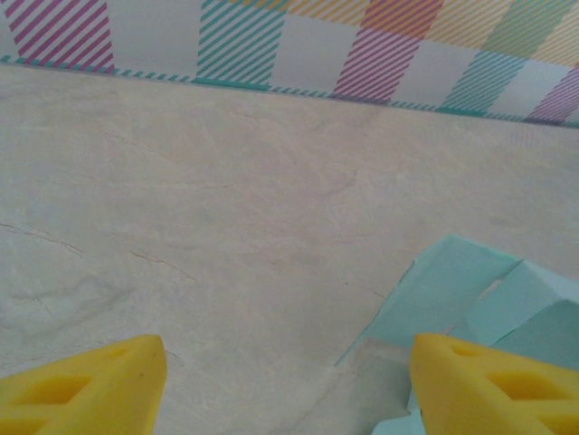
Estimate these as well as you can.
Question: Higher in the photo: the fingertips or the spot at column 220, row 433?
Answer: The fingertips are higher in the photo.

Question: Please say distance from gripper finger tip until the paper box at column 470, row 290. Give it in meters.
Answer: That's about 0.16 m.

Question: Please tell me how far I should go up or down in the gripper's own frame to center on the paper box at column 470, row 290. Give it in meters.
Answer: The gripper should go 0.05 m down.

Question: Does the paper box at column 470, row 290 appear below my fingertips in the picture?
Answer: No.

